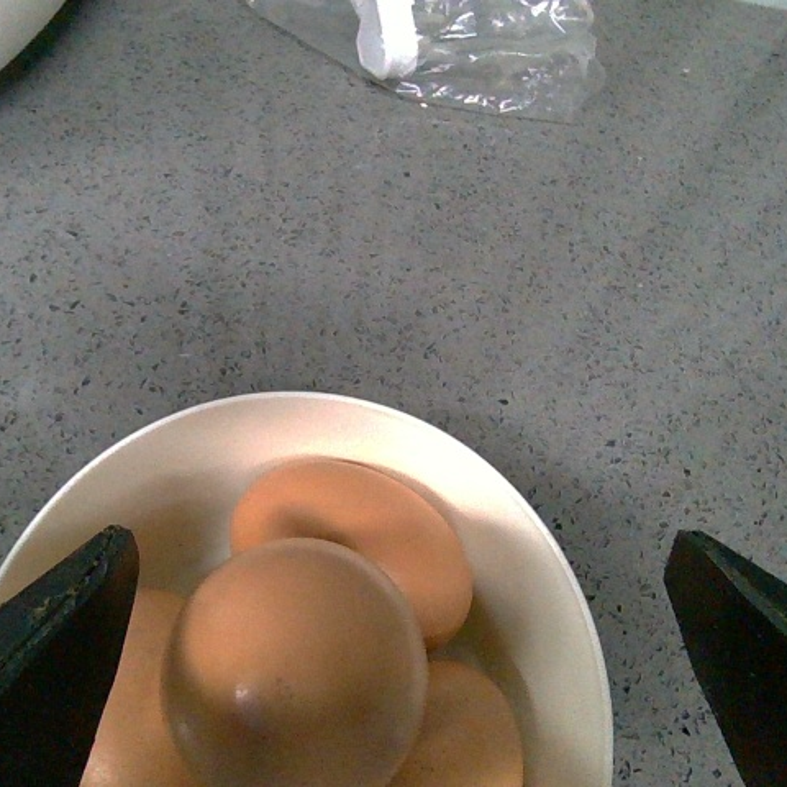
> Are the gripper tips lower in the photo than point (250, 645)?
No.
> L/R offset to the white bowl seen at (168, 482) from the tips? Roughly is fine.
I'd say 5 cm to the left.
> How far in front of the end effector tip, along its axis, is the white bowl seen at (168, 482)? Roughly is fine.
4 cm ahead.
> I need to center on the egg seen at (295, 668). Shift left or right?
Confirmed: left.
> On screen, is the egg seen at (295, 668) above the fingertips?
No.
